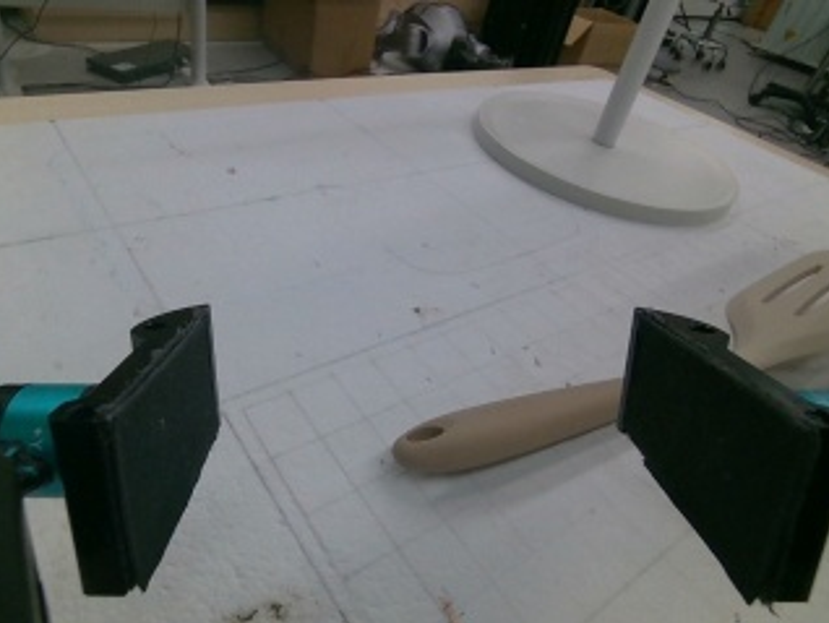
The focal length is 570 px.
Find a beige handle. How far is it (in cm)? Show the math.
Location: (480, 436)
Edge pixels: (503, 400), (517, 455)
Size in the image = √((517 - 503)² + (455 - 400)²) = 57 px
Real size ≈ 2.0 cm
Depth = focal length · real size / size in the image = 570 · 2.0 / 57 = 20.0 cm
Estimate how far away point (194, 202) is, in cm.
31.4
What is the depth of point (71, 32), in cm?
222.2
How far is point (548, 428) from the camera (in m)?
0.210
